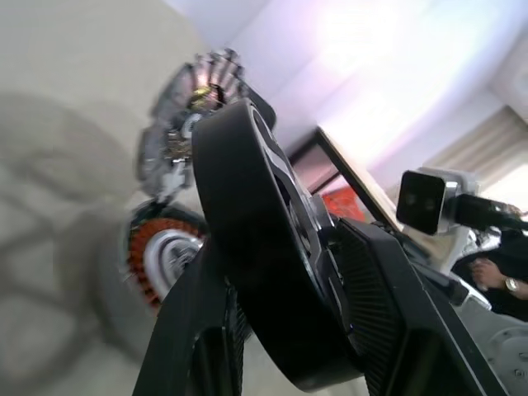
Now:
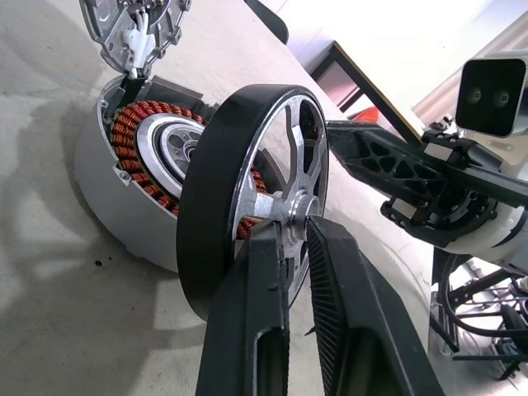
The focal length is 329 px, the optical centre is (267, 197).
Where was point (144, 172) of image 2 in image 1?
[144, 272]
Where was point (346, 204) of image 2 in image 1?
hidden
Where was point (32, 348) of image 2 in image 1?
out of view
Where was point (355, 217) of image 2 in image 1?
hidden
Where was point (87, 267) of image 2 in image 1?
[85, 349]
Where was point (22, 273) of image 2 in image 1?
[39, 353]
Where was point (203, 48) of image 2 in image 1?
hidden
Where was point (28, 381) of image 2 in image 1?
out of view
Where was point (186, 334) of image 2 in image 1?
out of view
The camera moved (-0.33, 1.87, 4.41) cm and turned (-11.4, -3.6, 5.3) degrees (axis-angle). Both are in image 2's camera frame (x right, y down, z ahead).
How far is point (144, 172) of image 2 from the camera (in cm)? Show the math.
In image 1: (144, 272)
Lens distortion: small
With the camera's turn undone = (144, 272) rotated by (11.4, 3.6, -5.3) degrees = (174, 214)
Shift in y = 214 - 172 = 42 px
Pixels from centre = 214 - 197 = 17 px
Depth = (focal length · move down - pixels from centre · move ahead) / shift = (329 · 1.87 - 17 · 4.41) / 42 = (615.23 - 74.97) / 42 = 540.26 / 42 = 12.9 cm
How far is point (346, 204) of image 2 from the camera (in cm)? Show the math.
In image 1: hidden, so can't triangulate
Depth by eye ≈ 30.2 cm
